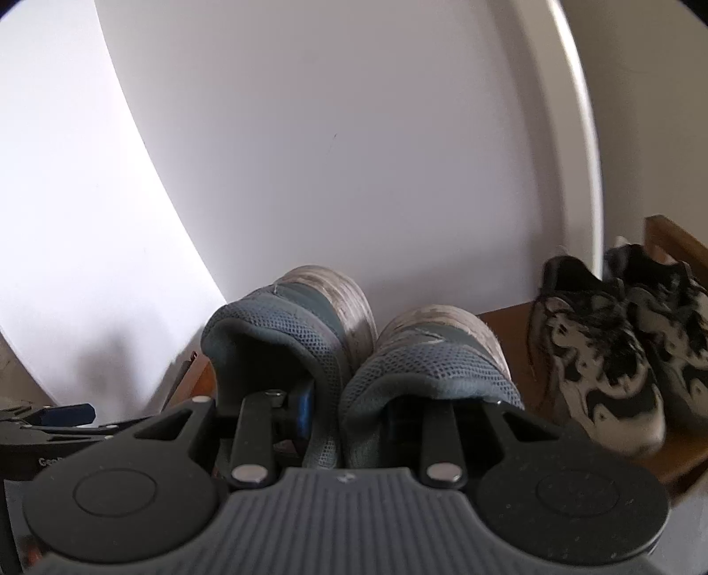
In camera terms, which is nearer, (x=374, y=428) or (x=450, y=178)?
(x=374, y=428)

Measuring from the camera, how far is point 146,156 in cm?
45.7

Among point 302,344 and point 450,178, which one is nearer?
point 302,344

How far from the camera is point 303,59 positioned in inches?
13.99

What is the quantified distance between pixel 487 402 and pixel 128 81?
65.8cm

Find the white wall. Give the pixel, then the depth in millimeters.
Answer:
[332, 155], 428 millimeters

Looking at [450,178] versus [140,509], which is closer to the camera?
[140,509]

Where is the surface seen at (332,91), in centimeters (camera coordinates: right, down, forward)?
(-2.5, -27.5, 37.7)

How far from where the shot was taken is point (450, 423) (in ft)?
0.24

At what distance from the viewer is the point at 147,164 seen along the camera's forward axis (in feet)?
1.51

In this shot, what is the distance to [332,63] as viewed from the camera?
35.5 centimetres

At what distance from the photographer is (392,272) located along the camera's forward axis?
0.52 m

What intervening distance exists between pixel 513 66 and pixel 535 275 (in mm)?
318

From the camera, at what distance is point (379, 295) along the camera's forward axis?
0.54 m

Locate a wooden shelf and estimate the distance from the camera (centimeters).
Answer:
[505,316], 44.5 centimeters

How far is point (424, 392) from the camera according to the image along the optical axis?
0.08 metres

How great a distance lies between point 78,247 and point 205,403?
16.02 inches

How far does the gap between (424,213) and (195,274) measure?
397mm

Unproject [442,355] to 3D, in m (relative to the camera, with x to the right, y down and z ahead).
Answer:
(0.025, 0.015, 0.087)
